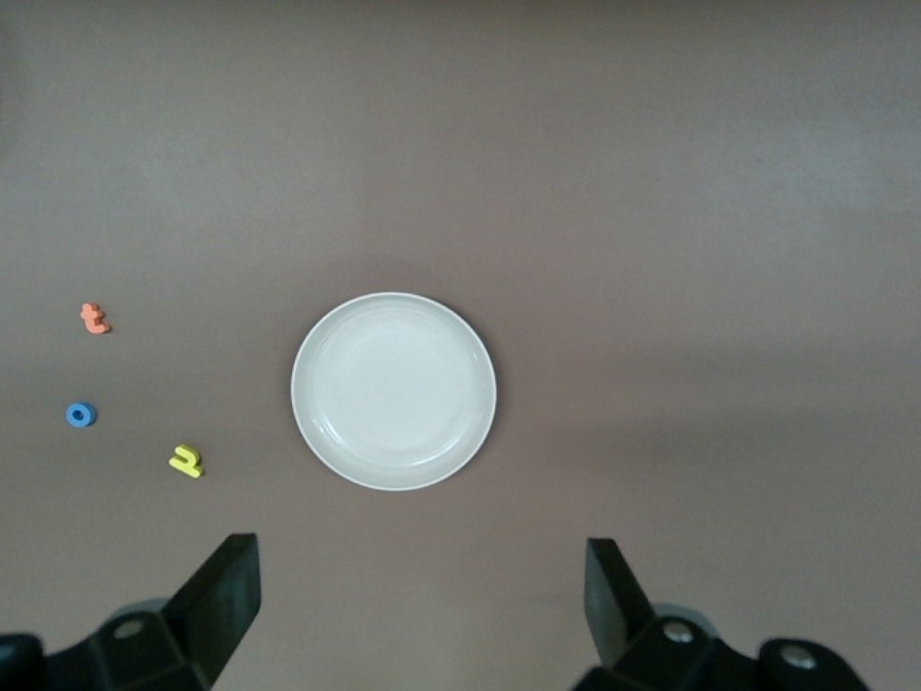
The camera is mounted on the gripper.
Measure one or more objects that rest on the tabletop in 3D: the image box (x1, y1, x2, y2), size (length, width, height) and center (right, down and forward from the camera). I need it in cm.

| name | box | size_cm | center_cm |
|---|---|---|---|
| white plate | [291, 292, 496, 491] | [19.5, 19.4, 1.8] | [-6.5, 4.7, 55.5] |

